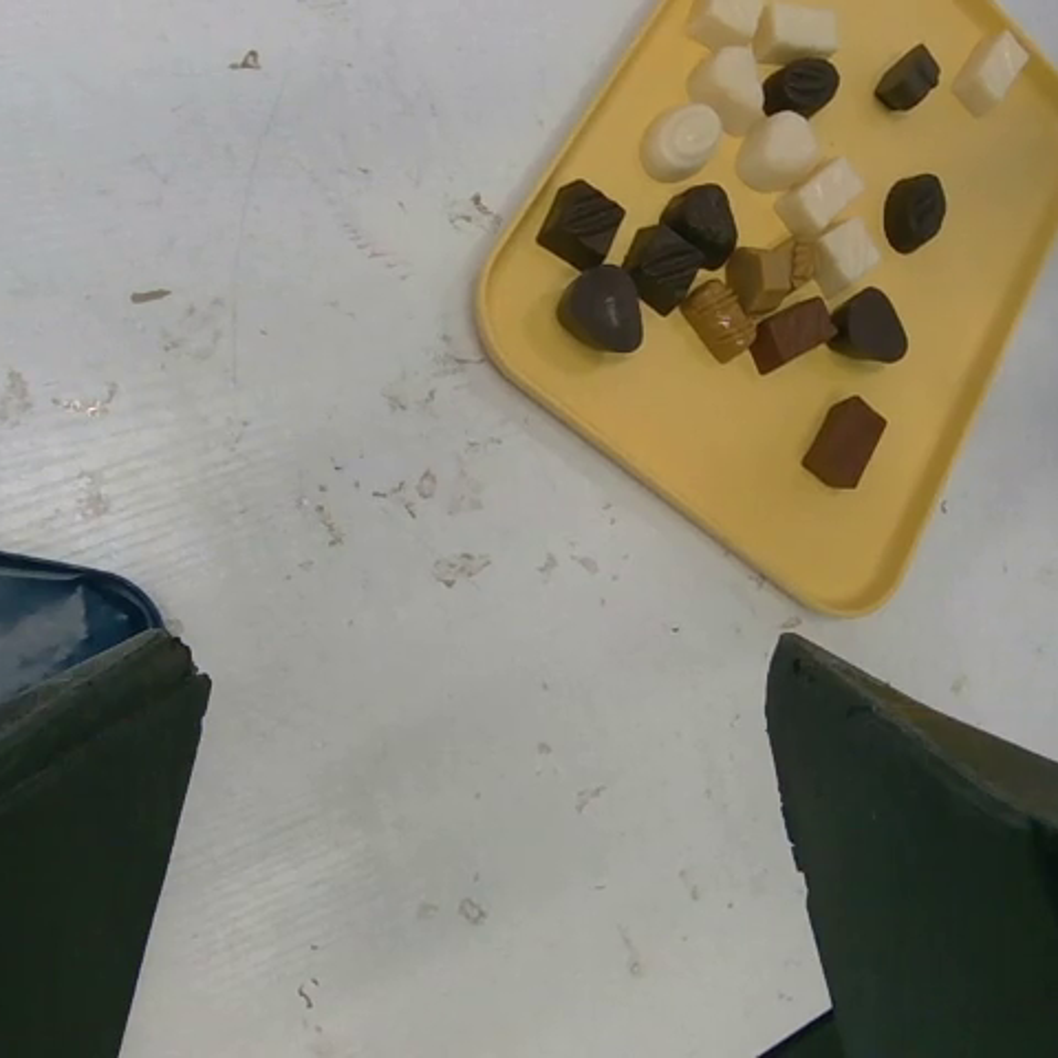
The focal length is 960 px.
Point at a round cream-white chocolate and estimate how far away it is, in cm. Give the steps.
Pixel: (684, 133)
Opposite edges: (648, 174), (713, 108)
Apparent size = √((713 - 648)² + (174 - 108)²) = 93 px
Physical size ≈ 3.8 cm
Distance = focal length × physical size / apparent size = 960 × 3.8 / 93 = 39.2 cm
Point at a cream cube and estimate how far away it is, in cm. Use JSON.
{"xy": [805, 208], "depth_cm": 39.9}
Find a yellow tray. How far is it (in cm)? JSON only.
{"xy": [708, 428], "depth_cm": 38.9}
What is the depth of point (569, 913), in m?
0.354
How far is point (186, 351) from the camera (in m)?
0.318
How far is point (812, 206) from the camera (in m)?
0.400
